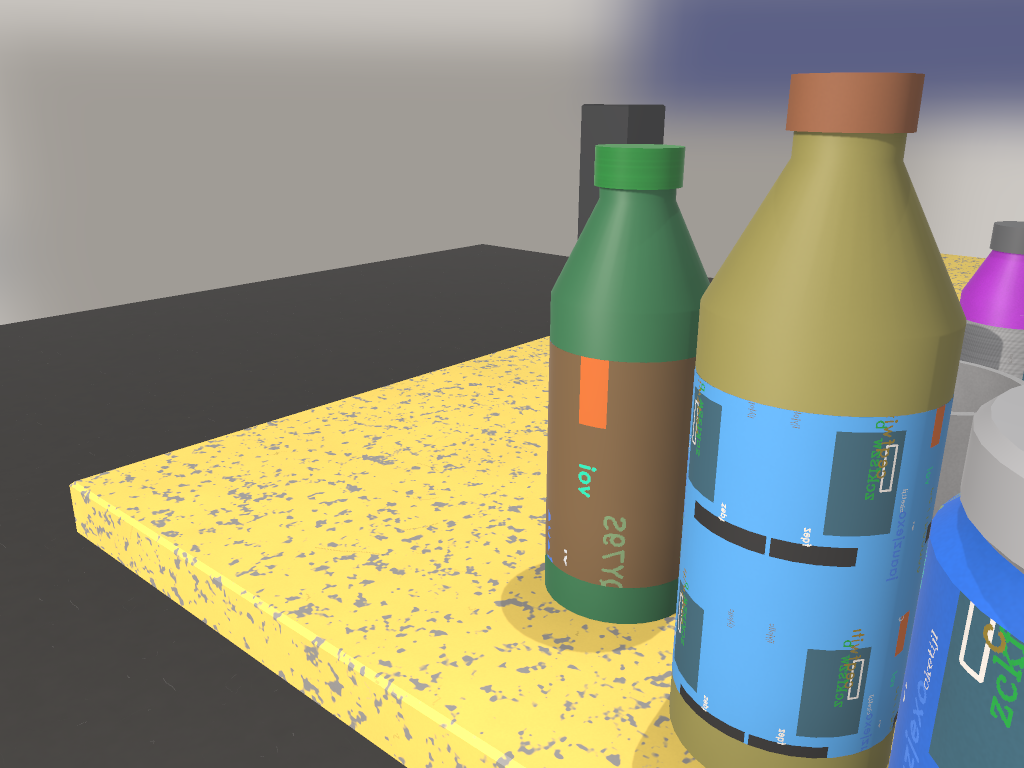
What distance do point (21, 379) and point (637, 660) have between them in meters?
3.59

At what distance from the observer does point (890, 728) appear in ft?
0.78

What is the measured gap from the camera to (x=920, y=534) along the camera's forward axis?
0.22 metres

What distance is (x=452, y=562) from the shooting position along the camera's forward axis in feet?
1.16

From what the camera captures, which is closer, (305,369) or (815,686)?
(815,686)

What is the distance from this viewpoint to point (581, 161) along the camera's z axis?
2.15 metres

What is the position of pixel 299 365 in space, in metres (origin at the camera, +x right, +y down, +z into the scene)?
(-0.869, -0.076, 3.518)

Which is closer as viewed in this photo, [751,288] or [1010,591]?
[1010,591]

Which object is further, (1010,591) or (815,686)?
(815,686)

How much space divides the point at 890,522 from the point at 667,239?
117 mm

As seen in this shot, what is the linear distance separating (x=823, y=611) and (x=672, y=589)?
103 millimetres

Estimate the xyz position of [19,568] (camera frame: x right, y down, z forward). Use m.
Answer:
(-1.136, 0.426, 1.985)

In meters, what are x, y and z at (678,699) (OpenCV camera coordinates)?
(0.049, 0.094, 0.255)

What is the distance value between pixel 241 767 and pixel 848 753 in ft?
4.55

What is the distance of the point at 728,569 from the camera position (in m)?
0.23

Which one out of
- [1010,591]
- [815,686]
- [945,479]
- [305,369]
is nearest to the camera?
[1010,591]

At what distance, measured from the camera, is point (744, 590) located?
222 mm

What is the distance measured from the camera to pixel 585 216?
217.7cm

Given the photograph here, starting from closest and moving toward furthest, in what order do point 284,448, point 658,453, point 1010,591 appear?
point 1010,591 → point 658,453 → point 284,448

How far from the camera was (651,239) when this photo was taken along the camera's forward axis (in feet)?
0.92

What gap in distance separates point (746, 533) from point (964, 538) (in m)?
0.10

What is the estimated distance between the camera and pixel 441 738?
0.27 metres

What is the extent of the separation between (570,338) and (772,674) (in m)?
0.12
